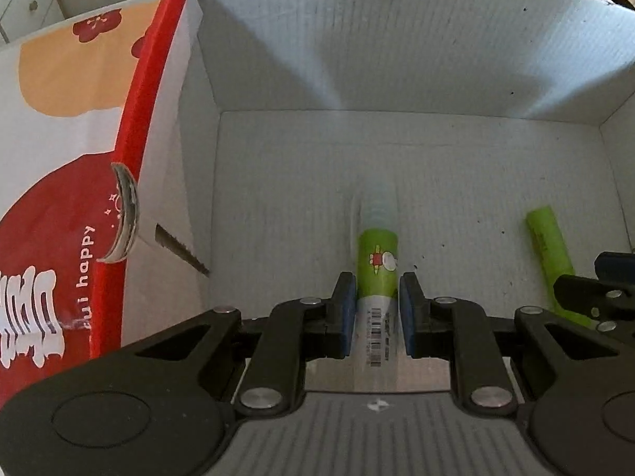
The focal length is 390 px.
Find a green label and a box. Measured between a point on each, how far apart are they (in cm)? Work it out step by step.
Green label: pixel (376, 244), depth ≈ 17.0 cm
Box: pixel (286, 78), depth ≈ 20.3 cm
Gap in the image plane ≈ 9.7 cm
Depth gap = 20.3 - 17.0 = 3.3 cm
Total distance = √(gap in the image plane² + depth gap²) = √(9.7² + 3.3²) = 10.2 cm
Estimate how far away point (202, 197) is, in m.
0.178
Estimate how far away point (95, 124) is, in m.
0.223
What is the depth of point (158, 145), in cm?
11.5
